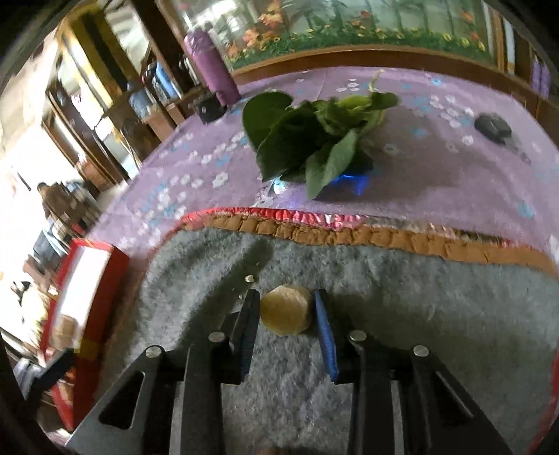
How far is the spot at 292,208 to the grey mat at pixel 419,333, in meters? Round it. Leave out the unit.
0.13
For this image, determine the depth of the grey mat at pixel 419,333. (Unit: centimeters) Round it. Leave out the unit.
10
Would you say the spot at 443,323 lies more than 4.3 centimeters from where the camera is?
yes
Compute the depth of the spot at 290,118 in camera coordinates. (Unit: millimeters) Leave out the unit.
159
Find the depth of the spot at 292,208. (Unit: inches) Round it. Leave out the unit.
7
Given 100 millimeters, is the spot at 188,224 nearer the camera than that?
no
